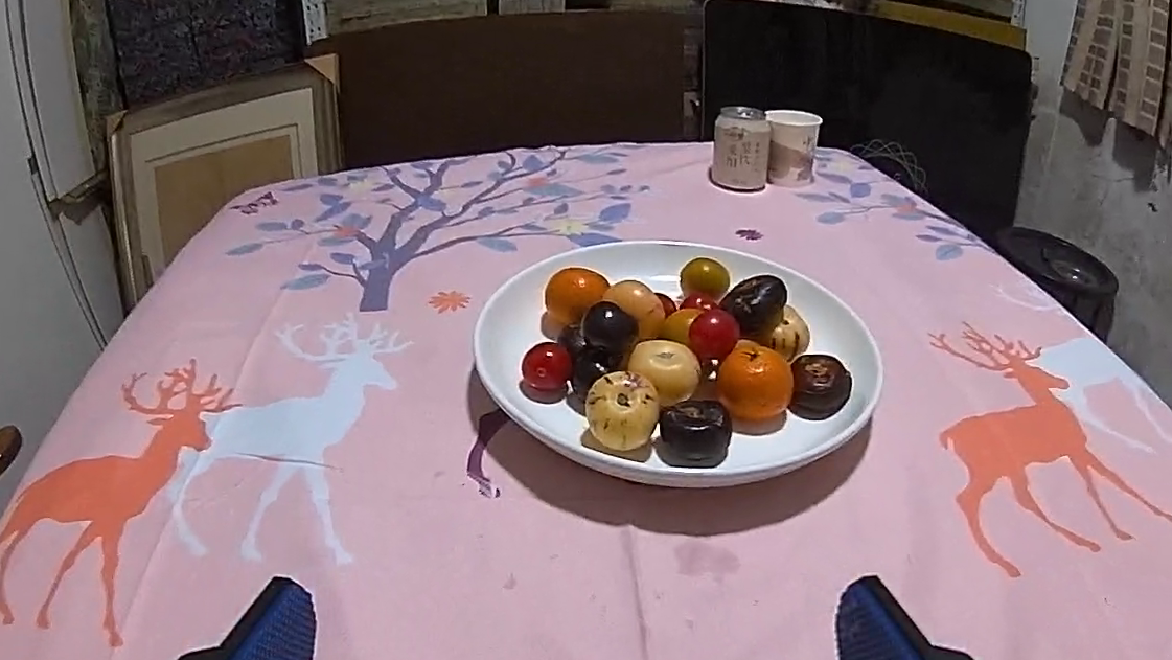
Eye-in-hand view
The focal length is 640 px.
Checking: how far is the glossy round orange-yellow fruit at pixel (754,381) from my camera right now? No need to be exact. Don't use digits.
thirty-five centimetres

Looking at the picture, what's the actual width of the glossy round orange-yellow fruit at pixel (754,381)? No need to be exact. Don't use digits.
four centimetres

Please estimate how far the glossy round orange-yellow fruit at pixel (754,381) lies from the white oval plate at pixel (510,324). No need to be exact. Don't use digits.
seventeen centimetres

